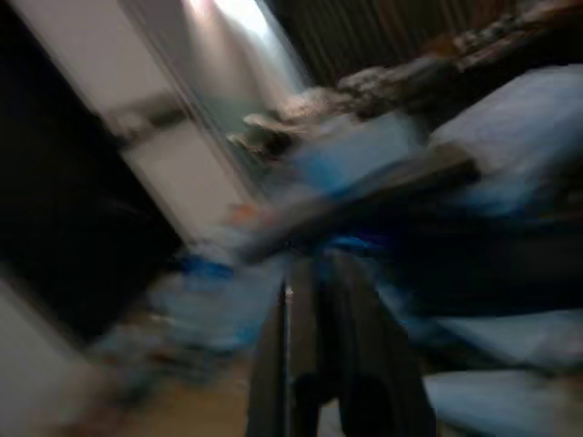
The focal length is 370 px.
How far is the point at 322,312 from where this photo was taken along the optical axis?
0.088 meters

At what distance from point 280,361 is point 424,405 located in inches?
1.06

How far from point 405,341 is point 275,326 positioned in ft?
0.088

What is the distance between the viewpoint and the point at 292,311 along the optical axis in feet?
0.263

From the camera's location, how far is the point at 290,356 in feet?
0.232

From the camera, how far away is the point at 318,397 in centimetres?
6.9

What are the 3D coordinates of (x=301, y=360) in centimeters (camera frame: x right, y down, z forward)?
(0.2, 2.7, 7.0)

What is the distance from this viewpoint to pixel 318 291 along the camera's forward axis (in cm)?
8.8

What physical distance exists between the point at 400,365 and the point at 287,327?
0.91 inches

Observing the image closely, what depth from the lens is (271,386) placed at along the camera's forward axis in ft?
0.222

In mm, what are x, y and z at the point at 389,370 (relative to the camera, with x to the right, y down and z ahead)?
(18, 28, 67)

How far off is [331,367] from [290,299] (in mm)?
17

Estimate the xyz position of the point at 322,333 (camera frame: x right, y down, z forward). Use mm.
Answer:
(7, 27, 85)

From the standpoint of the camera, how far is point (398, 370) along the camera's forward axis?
6.8cm

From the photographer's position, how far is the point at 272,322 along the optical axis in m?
0.080

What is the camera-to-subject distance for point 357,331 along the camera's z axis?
0.072 meters
